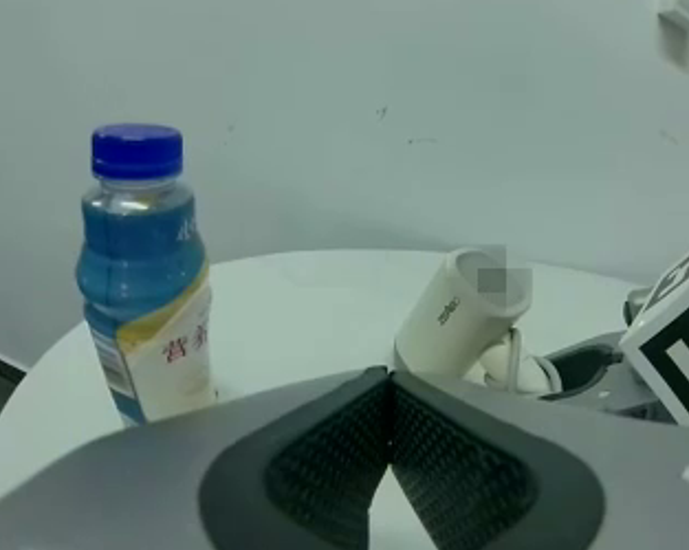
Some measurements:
Question: Which is further off, the hair dryer at (456, 315) or the spot at (201, 394)?
a: the spot at (201, 394) b: the hair dryer at (456, 315)
Answer: b

Question: Tell me which of the spot at (93, 265) and the spot at (621, 293) is more distant from the lens.
a: the spot at (93, 265) b: the spot at (621, 293)
Answer: b

Question: Which has the larger distance to the camera, the spot at (234, 245) or the spot at (357, 38)?
a: the spot at (357, 38) b: the spot at (234, 245)
Answer: b

